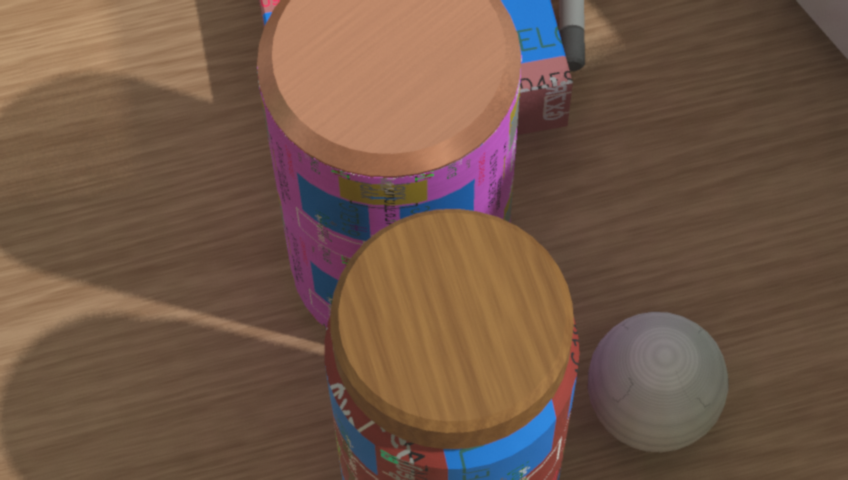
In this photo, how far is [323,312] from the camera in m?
0.552

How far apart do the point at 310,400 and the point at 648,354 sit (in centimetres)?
10.4

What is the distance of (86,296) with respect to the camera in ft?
1.882

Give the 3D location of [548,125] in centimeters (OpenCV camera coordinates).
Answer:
(3.9, -3.6, 59.4)

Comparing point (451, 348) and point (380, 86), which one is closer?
point (451, 348)

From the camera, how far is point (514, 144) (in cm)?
49.7

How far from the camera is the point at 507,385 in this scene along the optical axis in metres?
0.425

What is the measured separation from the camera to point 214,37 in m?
0.613

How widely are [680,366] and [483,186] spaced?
3.22 inches

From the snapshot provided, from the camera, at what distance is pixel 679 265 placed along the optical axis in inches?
22.68

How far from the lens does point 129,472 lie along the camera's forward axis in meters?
0.549

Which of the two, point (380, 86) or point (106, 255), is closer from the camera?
point (380, 86)

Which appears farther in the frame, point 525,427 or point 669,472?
point 669,472

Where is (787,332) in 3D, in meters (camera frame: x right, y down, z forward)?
(0.109, 0.028, 0.566)

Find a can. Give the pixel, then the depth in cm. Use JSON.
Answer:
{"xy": [384, 121], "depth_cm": 45.9}

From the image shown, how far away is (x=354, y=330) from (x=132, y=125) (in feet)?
0.635

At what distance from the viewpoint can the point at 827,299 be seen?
0.571 metres
